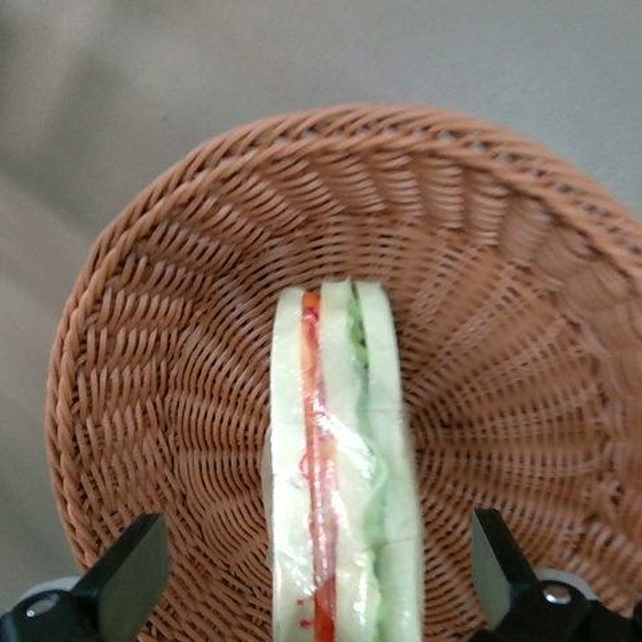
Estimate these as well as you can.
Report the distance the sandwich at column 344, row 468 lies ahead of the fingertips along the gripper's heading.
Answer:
about 0.014 m
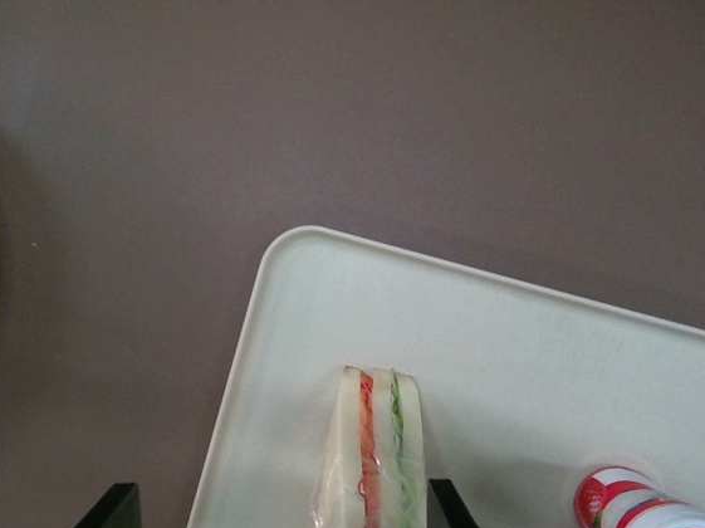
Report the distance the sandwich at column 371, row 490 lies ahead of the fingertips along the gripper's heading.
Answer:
about 0.075 m
